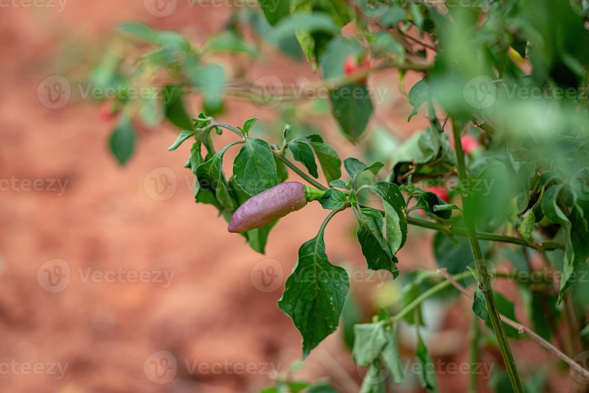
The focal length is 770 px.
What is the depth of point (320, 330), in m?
0.400
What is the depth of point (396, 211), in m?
0.378
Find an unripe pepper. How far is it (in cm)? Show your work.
Location: (269, 207)
Opposite edges: (227, 228), (307, 187)
Span in the image = sqrt((307 - 227)^2 + (228 - 187)^2) = 90 px
Real span ≈ 4.1 cm
Depth = focal length * real span / span in the image = 770 * 4.1 / 90 = 35.1 cm
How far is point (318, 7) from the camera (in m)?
0.556
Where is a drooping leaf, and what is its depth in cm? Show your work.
Location: (314, 294)
Opposite edges: (305, 356), (321, 227)
Span in the image = sqrt((321 - 305)^2 + (356 - 227)^2) = 130 px
Real span ≈ 6.7 cm
Depth = focal length * real span / span in the image = 770 * 6.7 / 130 = 39.7 cm
